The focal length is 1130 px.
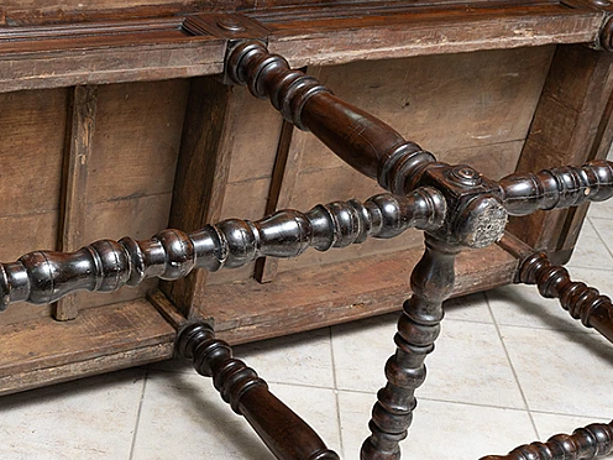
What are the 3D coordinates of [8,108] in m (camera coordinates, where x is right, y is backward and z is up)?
(-0.56, -2.06, 0.23)

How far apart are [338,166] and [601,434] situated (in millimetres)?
823

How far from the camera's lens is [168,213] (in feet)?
7.99

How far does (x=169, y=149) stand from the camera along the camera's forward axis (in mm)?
2355

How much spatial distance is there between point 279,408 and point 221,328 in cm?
33

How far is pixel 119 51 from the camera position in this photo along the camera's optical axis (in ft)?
6.38

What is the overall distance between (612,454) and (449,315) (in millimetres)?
648

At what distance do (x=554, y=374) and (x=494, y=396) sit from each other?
0.22m

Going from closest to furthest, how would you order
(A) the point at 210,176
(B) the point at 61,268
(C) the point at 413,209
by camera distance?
(B) the point at 61,268, (C) the point at 413,209, (A) the point at 210,176

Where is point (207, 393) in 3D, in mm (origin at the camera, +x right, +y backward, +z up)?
(-219, -2458, -360)

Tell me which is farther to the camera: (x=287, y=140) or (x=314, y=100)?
(x=287, y=140)

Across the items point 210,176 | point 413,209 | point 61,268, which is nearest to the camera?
point 61,268

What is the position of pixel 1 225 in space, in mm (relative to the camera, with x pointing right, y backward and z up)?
(-603, -2177, 10)

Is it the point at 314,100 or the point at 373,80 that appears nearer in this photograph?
the point at 314,100

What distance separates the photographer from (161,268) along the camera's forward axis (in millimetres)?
1584

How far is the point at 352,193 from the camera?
9.17 ft

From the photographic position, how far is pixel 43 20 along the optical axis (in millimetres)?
1968

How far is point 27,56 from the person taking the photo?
1.82 m

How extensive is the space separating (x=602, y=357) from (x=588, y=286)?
23cm

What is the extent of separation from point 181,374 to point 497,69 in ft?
3.51

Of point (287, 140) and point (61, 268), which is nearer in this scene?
point (61, 268)

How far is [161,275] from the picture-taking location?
1.59 metres

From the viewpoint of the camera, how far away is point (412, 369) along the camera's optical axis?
1.91m
